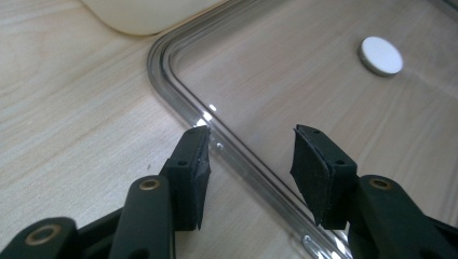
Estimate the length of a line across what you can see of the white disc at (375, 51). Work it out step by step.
Physical size ~ 3.5 cm
Edge pixels: (363, 39), (396, 73)
Apparent size = sqrt((396 - 363)**2 + (73 - 39)**2) = 47 px
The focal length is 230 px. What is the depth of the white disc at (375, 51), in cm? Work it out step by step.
Distance from the camera = focal length * physical size / apparent size = 230 * 3.5 / 47 = 17.1 cm
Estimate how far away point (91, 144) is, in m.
0.106
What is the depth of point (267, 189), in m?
0.117
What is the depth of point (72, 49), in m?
0.123
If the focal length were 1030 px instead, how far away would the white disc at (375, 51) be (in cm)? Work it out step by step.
Distance from the camera = focal length * physical size / apparent size = 1030 * 3.5 / 47 = 76.7 cm
